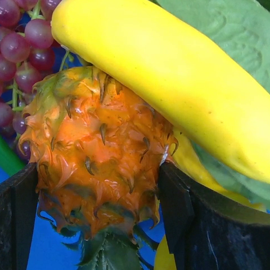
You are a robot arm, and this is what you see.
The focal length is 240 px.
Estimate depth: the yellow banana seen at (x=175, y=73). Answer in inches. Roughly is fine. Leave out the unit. 4
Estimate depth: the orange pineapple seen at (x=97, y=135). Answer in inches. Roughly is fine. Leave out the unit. 4
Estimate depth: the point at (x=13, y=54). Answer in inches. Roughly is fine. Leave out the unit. 6
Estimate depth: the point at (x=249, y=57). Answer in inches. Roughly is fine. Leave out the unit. 5
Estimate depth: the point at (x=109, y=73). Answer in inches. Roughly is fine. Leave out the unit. 4
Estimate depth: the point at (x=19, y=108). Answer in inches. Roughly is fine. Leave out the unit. 7
